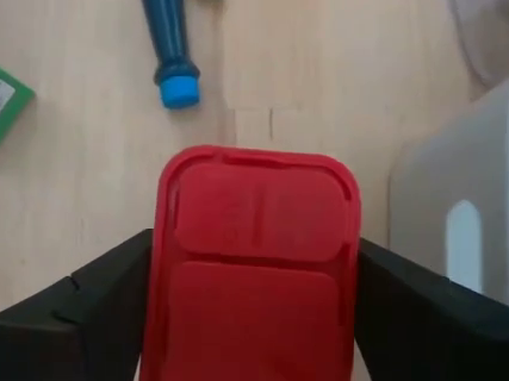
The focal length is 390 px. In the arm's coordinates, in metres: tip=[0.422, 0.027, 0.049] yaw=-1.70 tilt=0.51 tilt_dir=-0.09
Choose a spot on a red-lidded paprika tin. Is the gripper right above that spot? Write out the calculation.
Red-lidded paprika tin: pixel (256, 261)
Spot straight below the gripper: (255, 244)
Gap right in the image ~ -0.002 m
Gap up in the image ~ -0.003 m
Image right, in the arm's axes = (cos(yaw), sin(yaw)) = (cos(-1.70), sin(-1.70)) = (-0.129, -0.992)
Image up, in the arm's axes = (-sin(yaw), cos(yaw)) = (0.992, -0.129)
Move = gap right * image right + gap up * image up = -0.002 * (-0.129, -0.992) + (-0.003) * (0.992, -0.129) = (-0.003, 0.002) m
New position = tip + move = (0.422, 0.027) + (-0.003, 0.002) = (0.419, 0.029) m
Length of the move = sqrt((-0.003)**2 + 0.002**2) = 0.004 m
Lined up (within 0.02 m)? 0.004 < 0.02, so yes
